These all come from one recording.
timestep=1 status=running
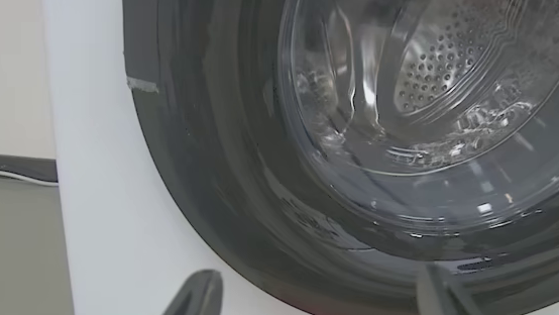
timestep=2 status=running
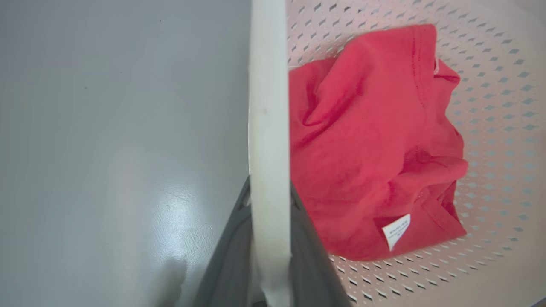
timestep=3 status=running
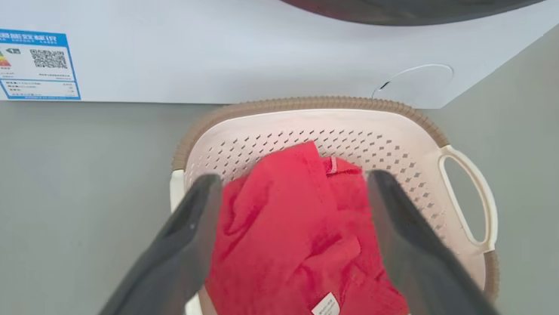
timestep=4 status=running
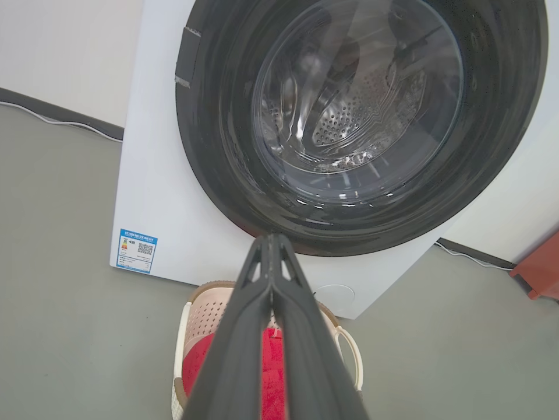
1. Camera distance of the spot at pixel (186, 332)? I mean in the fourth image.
about 40.6 centimetres
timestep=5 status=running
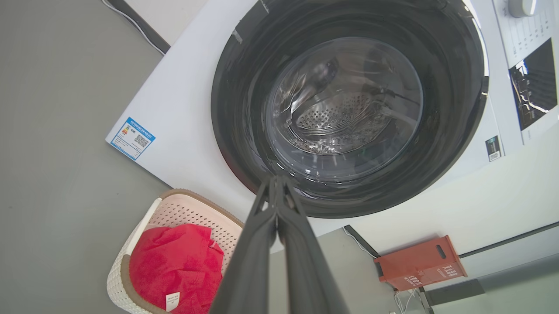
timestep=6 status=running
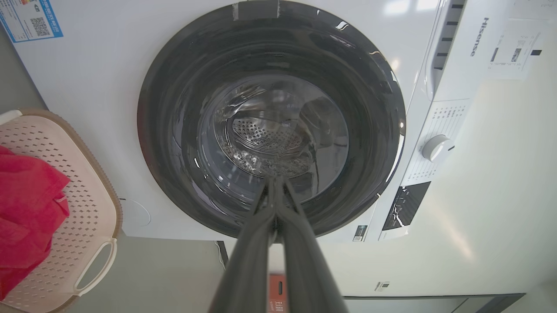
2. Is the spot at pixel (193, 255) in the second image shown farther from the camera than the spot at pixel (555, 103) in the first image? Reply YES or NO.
NO
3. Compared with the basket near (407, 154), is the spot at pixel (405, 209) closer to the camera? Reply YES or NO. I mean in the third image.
YES
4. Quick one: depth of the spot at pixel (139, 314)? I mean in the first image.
about 47.0 centimetres
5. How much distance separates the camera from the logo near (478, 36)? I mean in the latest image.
about 28.9 centimetres
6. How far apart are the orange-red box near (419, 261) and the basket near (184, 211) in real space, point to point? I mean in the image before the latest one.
about 145.7 centimetres
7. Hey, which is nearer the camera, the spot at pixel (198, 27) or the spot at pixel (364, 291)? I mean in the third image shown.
the spot at pixel (198, 27)
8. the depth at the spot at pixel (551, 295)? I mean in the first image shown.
about 41.8 centimetres
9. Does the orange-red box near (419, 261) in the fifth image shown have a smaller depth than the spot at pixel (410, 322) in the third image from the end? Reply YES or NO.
NO
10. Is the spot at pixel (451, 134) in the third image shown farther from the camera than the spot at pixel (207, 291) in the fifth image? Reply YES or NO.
YES
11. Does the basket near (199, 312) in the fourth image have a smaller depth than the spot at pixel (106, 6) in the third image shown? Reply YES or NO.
NO
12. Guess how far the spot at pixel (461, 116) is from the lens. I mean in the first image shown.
about 42.0 centimetres
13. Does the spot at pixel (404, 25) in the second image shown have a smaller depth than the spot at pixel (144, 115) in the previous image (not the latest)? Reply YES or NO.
YES
